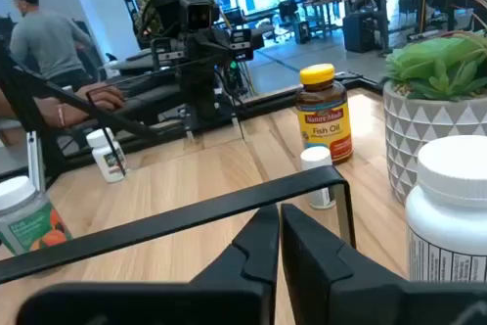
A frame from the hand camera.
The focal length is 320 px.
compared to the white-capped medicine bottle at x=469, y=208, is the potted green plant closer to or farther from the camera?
farther
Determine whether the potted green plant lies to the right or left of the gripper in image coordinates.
right
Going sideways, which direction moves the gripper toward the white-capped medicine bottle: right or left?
right
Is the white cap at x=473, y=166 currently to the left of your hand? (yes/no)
no
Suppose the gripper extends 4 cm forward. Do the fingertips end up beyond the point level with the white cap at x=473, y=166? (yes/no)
no
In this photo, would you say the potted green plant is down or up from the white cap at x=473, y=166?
up
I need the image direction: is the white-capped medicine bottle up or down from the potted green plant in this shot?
down
